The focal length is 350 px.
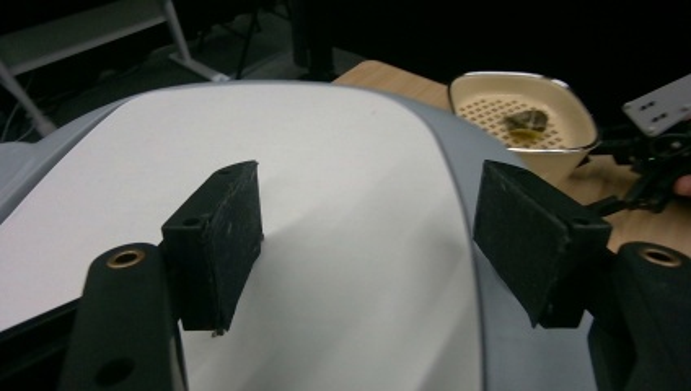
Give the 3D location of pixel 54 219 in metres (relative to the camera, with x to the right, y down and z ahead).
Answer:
(-0.099, 0.008, 0.120)

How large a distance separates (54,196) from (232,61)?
6.867 feet

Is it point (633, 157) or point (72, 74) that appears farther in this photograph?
point (72, 74)

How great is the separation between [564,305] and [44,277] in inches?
5.01

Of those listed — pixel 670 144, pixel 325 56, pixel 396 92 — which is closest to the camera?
pixel 670 144

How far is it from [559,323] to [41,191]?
0.165 m

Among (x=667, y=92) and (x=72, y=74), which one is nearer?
(x=667, y=92)

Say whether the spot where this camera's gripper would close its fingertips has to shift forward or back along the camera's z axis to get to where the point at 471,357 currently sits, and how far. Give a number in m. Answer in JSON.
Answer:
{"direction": "back", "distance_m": 0.024}

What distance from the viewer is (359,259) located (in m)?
0.110

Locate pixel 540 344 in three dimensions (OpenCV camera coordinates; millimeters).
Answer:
(42, 32, 76)

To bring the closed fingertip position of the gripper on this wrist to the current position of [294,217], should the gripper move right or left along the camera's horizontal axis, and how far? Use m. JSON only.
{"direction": "left", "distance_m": 0.026}

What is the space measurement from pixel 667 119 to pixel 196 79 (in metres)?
1.962

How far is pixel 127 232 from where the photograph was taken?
10.0cm

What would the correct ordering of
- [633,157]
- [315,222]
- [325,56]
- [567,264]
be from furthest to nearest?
1. [325,56]
2. [633,157]
3. [315,222]
4. [567,264]

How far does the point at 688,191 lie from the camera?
0.365m

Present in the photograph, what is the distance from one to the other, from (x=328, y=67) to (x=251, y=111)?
1565 mm

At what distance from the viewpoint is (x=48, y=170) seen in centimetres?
13.5

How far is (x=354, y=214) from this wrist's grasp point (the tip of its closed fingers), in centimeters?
1.1

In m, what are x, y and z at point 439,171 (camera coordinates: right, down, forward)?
(0.036, -0.009, 0.132)

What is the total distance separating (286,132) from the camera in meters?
0.149

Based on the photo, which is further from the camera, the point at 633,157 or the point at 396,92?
the point at 396,92

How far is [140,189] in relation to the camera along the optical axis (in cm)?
12.7

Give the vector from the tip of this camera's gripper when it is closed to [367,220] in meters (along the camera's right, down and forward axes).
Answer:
(-0.003, 0.002, 0.007)

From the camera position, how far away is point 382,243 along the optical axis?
113mm

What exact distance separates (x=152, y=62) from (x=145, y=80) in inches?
7.46

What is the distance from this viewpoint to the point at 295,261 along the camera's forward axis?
0.096 m

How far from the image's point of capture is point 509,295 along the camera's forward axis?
0.260ft
